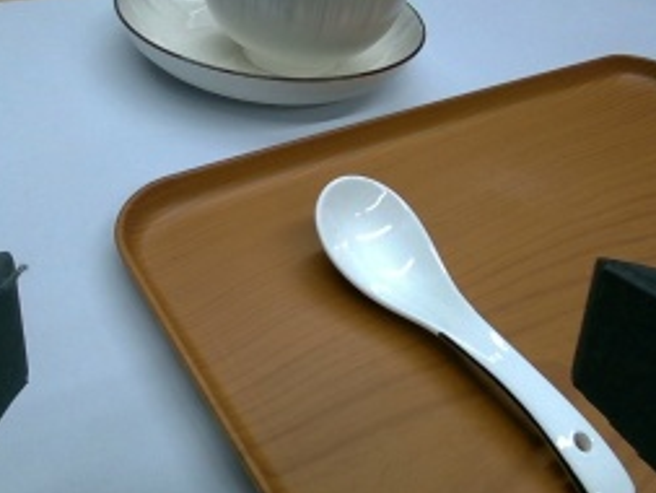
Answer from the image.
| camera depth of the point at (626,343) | 4 inches |
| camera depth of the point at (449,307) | 10 inches |
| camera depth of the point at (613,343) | 4 inches |
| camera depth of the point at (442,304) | 10 inches |
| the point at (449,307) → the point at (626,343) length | 6 inches |
